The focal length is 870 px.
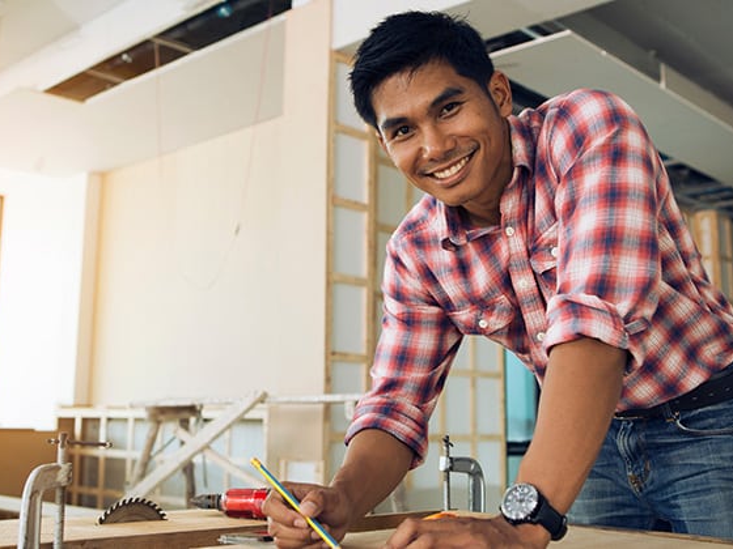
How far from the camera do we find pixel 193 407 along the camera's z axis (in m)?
4.56

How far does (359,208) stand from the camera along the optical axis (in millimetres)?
4250

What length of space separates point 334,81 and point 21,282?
4572 mm

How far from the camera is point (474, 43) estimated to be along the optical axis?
1.13m

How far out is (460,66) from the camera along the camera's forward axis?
1086 millimetres

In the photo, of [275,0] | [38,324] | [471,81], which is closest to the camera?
[471,81]

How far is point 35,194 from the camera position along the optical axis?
302 inches

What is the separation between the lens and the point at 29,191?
7698 millimetres

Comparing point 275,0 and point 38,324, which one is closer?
point 275,0

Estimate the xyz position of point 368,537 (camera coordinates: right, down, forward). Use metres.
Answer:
(0.00, 0.32, 1.06)

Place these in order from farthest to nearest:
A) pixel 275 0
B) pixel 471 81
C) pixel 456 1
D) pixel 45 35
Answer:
pixel 45 35
pixel 275 0
pixel 456 1
pixel 471 81

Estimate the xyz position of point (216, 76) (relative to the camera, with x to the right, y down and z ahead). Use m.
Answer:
(-0.90, -1.18, 5.17)

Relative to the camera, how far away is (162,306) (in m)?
6.59

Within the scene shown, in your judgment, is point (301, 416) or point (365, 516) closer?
point (365, 516)

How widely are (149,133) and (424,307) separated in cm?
540

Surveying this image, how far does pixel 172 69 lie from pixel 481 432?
276 centimetres

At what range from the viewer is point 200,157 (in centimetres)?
652

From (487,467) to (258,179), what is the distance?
2.52 metres

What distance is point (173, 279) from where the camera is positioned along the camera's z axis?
21.5ft

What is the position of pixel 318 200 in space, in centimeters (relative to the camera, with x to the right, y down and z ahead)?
(-23, -36, 418)

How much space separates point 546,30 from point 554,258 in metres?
3.95

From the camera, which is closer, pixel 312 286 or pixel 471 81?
pixel 471 81

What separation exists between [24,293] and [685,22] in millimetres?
5707
